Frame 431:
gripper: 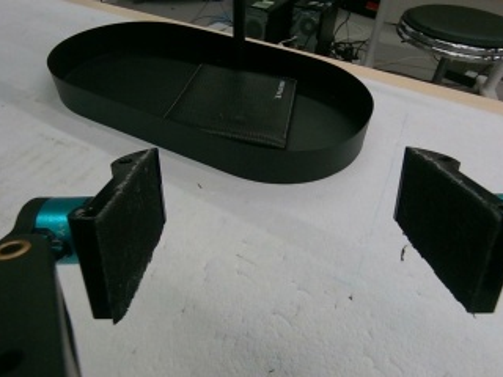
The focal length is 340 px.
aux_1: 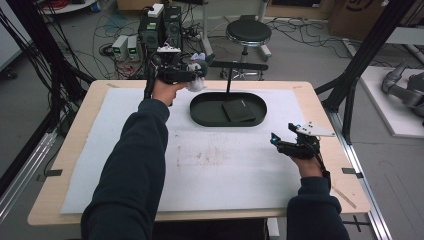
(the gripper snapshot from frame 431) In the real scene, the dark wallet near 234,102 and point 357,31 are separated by 2.226 meters, point to point.
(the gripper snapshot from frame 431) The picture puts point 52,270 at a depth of 0.063 meters.
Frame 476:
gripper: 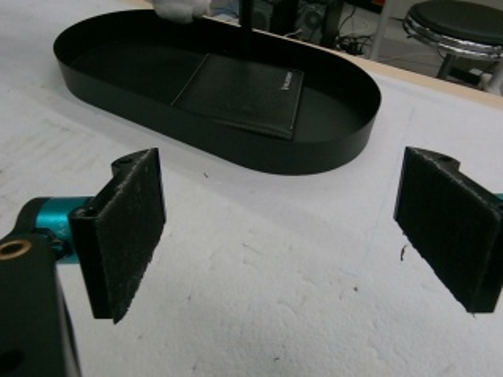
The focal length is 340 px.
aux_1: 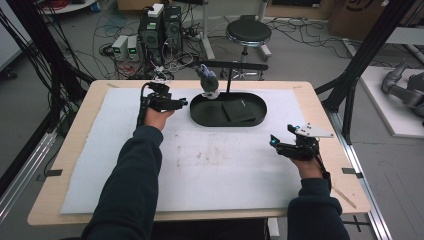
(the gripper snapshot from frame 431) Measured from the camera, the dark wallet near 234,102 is 0.286 meters away.
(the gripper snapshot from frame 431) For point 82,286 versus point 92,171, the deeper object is point 92,171.
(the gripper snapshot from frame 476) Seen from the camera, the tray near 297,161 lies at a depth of 0.231 meters.
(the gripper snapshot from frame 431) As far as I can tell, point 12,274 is 0.061 meters from the camera.
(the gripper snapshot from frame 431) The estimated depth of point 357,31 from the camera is 2.183 meters.
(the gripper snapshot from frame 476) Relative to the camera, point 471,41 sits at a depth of 0.826 meters.
